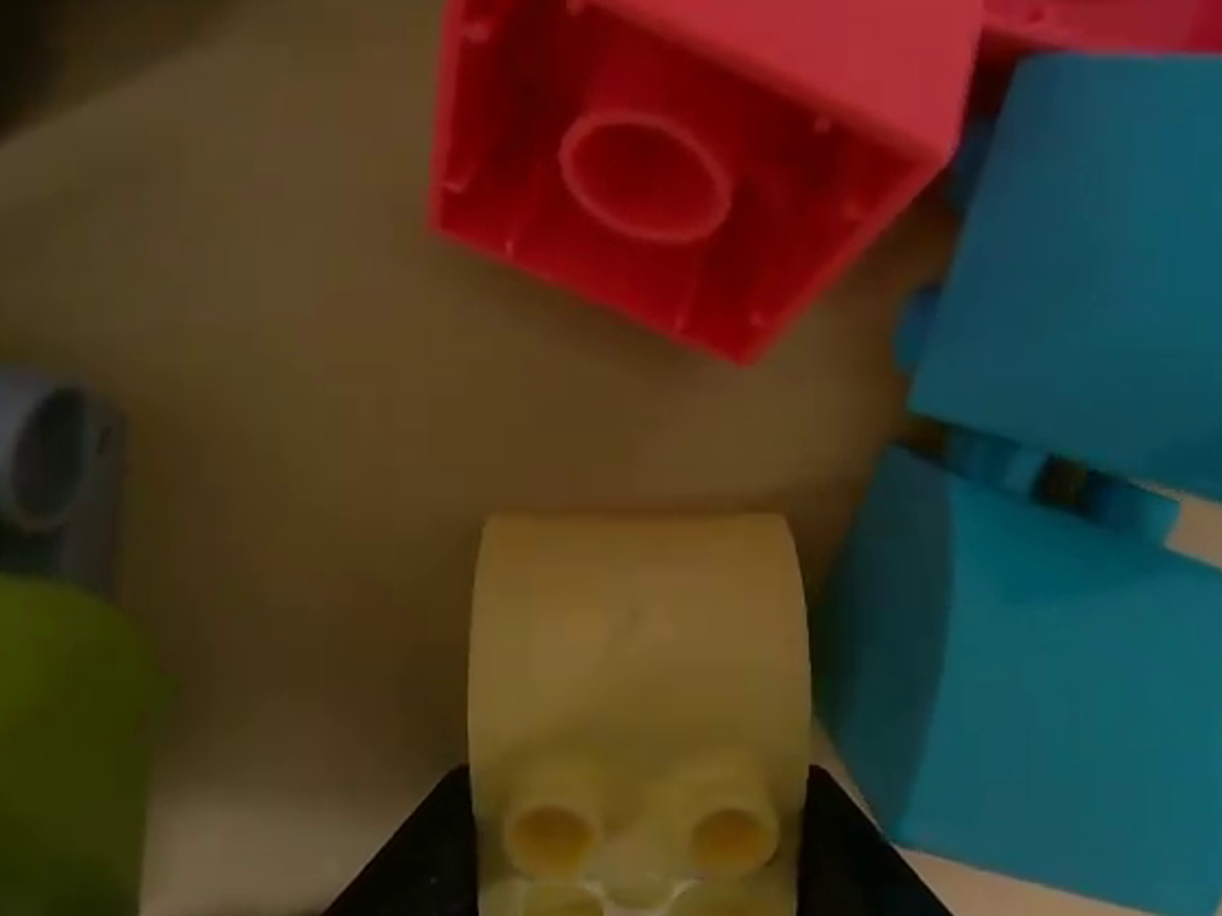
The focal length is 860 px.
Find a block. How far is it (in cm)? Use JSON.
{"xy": [1115, 320], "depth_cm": 6.7}
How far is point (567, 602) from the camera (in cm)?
8.3
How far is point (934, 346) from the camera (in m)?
0.08
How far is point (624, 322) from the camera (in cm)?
9.2
